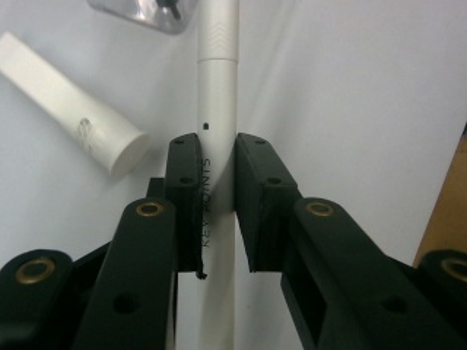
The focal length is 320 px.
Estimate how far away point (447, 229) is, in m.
0.15
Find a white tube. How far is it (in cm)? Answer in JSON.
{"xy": [110, 139], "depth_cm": 14.1}
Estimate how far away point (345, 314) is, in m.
0.05
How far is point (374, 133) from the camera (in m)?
0.16
